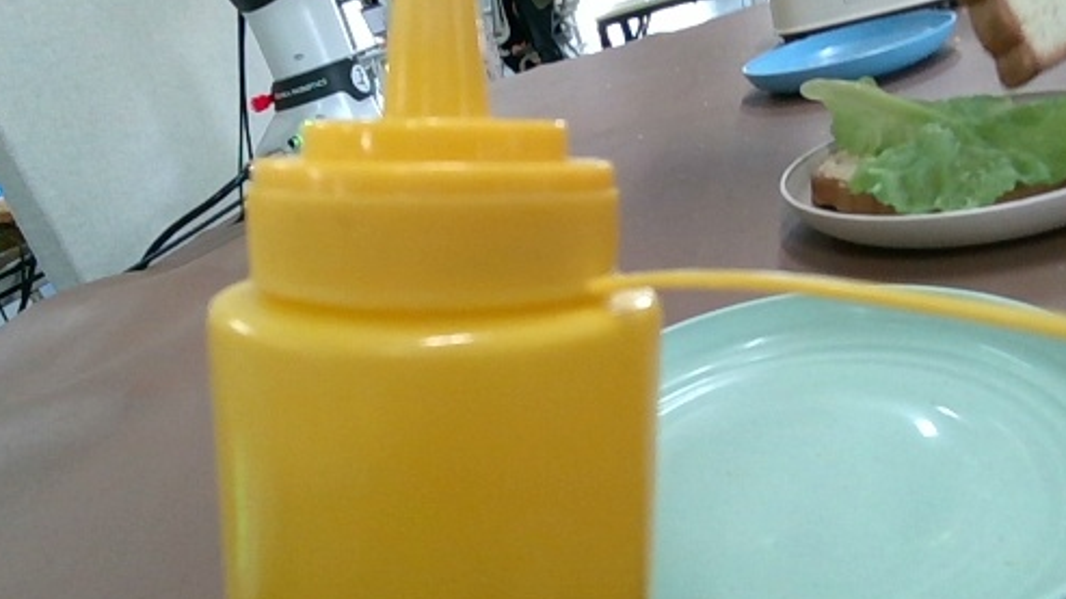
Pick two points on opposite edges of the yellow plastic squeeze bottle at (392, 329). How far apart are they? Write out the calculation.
Physical size ≈ 4.7 cm
Edges: (208, 329), (658, 329)
Size in pixels = 658 − 208 = 450 px
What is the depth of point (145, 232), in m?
1.18
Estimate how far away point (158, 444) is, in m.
0.47
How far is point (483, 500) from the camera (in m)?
0.08
